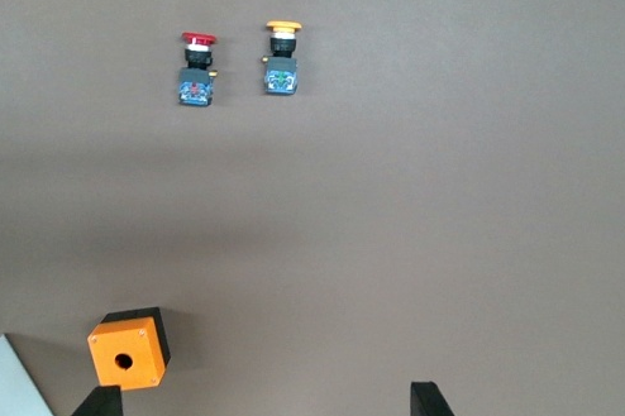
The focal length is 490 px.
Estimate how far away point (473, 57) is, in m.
0.567
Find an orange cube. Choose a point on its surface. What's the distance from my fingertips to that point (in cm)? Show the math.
Where the fingertips would meet: at (266, 392), depth ≈ 16.4 cm
Orange cube: at (128, 349), depth ≈ 58.6 cm
Ahead = object depth - fingertip depth = 58.6 - 16.4 = 42.2 cm
Right of the fingertips ≈ -19.4 cm
Down from the fingertips ≈ 10.3 cm
Straight-line distance = √(ahead² + right² + down²) = √(42.2² + (-19.4)² + 10.3²) = 47.6 cm
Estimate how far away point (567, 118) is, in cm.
58.4
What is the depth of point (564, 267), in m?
0.631
